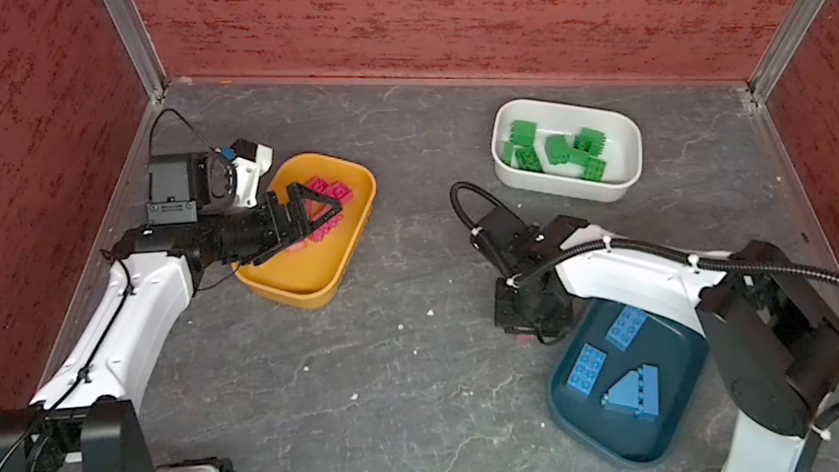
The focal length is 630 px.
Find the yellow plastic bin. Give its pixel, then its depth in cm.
(325, 265), 100.2 cm
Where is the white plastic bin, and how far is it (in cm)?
(623, 154), 113.2 cm
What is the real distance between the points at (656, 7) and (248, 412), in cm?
93.9
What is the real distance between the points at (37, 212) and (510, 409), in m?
0.720
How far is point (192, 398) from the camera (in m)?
0.855
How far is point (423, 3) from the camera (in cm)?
113.4
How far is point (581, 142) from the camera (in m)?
1.112
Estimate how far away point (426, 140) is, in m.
1.164
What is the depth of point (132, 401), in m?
0.434
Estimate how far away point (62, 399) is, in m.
0.434
